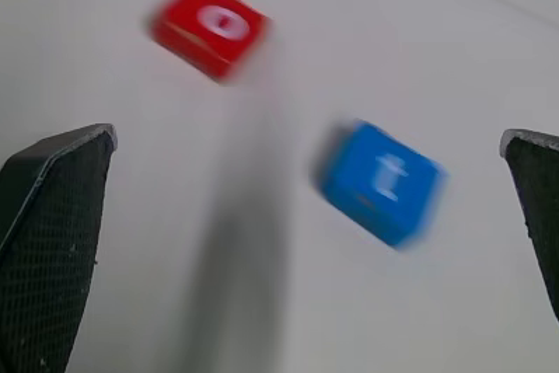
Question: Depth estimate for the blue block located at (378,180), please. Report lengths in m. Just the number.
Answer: 0.162

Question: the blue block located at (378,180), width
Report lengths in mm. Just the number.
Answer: 30

